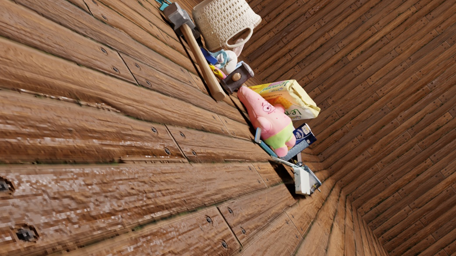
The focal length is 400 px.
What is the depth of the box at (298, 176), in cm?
110.6
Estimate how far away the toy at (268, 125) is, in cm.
117.0
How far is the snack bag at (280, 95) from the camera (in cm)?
130.7
